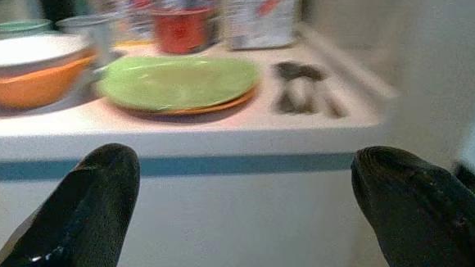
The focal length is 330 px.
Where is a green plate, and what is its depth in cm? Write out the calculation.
Pixel: (147, 83)
Edges: (97, 83), (255, 83)
Apparent span = 255 − 97 = 158 px
True span ≈ 21.1 cm
Depth = focal length × true span ÷ apparent span = 330 × 21.1 ÷ 158 = 44.1 cm
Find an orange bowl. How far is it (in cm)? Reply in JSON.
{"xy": [38, 88], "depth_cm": 38.4}
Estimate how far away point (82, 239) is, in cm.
6.2
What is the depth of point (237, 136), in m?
0.360
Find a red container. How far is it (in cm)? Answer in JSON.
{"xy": [192, 39], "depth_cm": 63.3}
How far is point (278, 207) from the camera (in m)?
0.418
